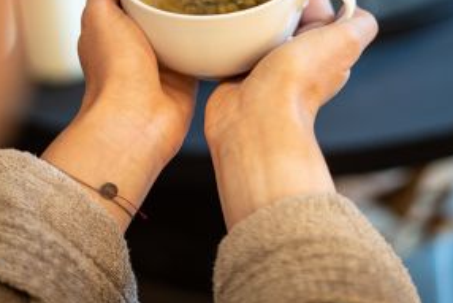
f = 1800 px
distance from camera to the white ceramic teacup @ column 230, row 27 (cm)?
91.0 centimetres.
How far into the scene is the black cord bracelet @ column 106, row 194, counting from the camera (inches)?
35.8 inches.
